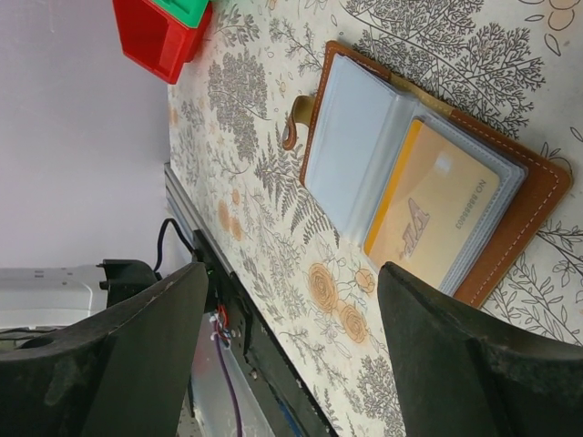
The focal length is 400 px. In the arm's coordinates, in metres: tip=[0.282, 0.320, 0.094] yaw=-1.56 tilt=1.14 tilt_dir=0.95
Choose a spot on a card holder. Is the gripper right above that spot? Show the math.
Card holder: at (547, 182)
Spot straight below the gripper: (434, 236)
Error right in the image ≈ 0.042 m
Error up in the image ≈ 0.032 m
Image right, in the arm's axes = (cos(yaw), sin(yaw)) = (cos(-1.56), sin(-1.56)) = (0.011, -1.000)
Image up, in the arm's axes = (-sin(yaw), cos(yaw)) = (1.000, 0.011)
Move = error right × image right + error up × image up = 0.042 × (0.011, -1.000) + 0.032 × (1.000, 0.011) = (0.032, -0.042) m
Goal = tip + move = (0.282, 0.320) + (0.032, -0.042) = (0.314, 0.278) m
Distance to move = √(0.032² + (-0.042)²) = 0.053 m
Lined up (within 0.02 m)? 0.053 ≥ 0.02, so no
